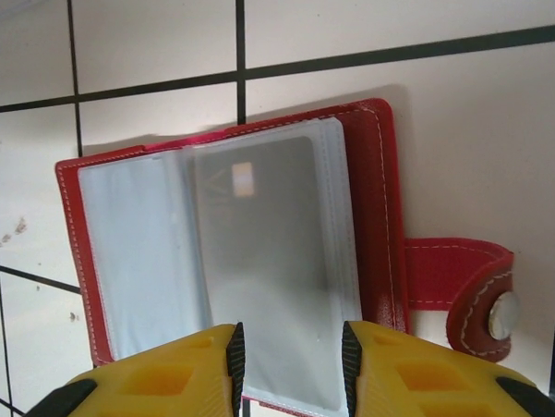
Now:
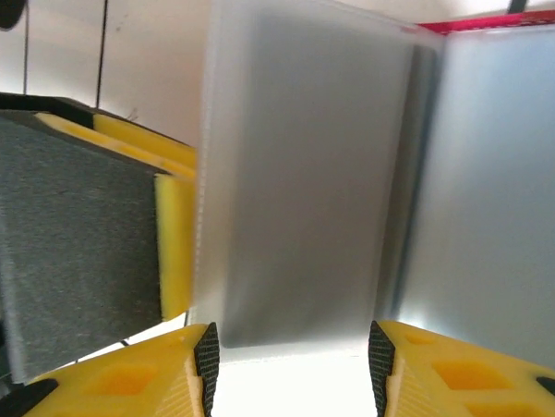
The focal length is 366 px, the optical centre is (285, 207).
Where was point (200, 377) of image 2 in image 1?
on the gripper
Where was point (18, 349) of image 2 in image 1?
out of view
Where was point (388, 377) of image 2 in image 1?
on the gripper
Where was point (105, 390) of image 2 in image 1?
on the gripper
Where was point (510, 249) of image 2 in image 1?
[277, 284]
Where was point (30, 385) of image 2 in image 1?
on the gripper
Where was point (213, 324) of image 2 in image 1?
on the gripper
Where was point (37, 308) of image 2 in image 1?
out of view
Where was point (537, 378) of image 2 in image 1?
on the gripper
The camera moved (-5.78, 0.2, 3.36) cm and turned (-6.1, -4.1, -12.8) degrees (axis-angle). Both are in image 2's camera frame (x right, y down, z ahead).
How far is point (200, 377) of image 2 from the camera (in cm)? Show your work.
Match in image 1: it moves with the camera, so can't triangulate
Estimated depth ≈ 8.2 cm
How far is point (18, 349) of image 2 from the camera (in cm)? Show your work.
Match in image 1: out of view, so can't triangulate
Estimated depth ≈ 7.7 cm
